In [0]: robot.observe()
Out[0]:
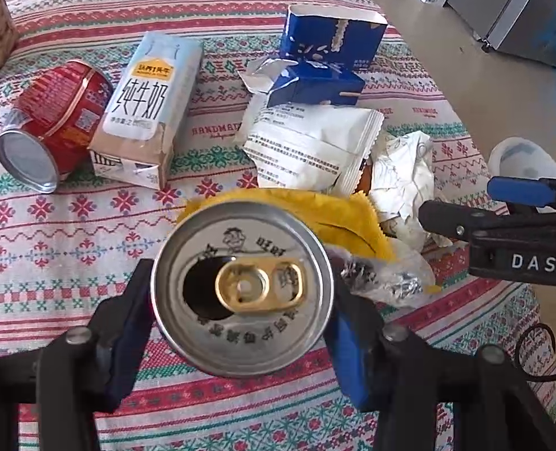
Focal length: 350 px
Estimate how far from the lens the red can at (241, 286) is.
Roughly 9.0 cm.

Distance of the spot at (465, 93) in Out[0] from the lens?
The camera is 91.4 cm from the spot at (465, 93) in Out[0].

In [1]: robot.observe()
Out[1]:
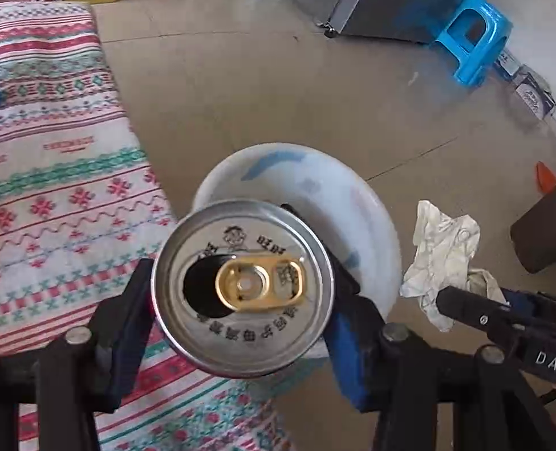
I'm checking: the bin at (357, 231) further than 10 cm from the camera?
yes

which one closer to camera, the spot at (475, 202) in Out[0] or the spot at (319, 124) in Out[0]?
The spot at (319, 124) in Out[0] is in front.

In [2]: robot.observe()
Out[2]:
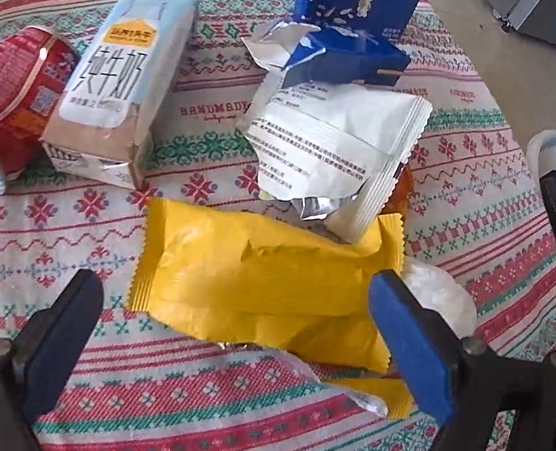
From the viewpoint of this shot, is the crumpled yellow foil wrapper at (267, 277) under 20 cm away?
yes

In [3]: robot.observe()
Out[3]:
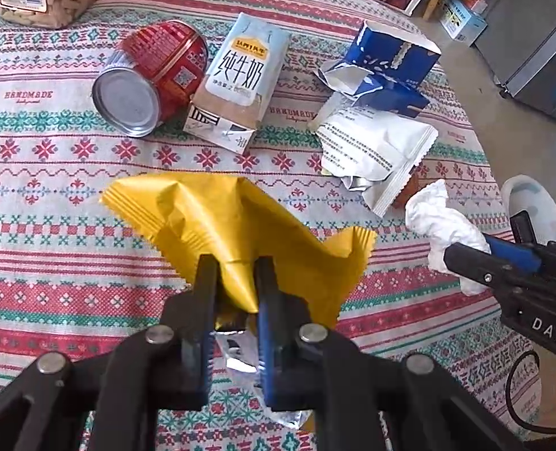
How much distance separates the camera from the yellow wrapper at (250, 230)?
I'd estimate 11.5 cm.

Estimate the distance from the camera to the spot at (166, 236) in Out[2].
Around 15.1 cm.

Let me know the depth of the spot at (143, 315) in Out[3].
It's about 18.1 cm away.

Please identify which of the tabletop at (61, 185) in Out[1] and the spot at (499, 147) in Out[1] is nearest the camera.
Pretty sure it's the tabletop at (61, 185) in Out[1].

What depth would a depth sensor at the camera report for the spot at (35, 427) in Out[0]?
Estimated at 13.4 cm.

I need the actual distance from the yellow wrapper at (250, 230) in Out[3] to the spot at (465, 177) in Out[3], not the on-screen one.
It's about 30.4 cm.

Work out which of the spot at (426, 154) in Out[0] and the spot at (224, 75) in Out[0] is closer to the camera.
Should be the spot at (426, 154) in Out[0].

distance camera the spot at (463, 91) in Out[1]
Its depth is about 150.9 cm.

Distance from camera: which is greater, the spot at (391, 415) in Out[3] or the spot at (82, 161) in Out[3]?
That's the spot at (82, 161) in Out[3].

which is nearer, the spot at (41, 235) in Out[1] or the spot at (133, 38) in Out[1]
That's the spot at (41, 235) in Out[1].

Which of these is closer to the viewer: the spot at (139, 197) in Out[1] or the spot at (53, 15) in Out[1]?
That's the spot at (139, 197) in Out[1].

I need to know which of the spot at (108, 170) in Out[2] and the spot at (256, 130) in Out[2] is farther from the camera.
The spot at (256, 130) in Out[2] is the more distant one.

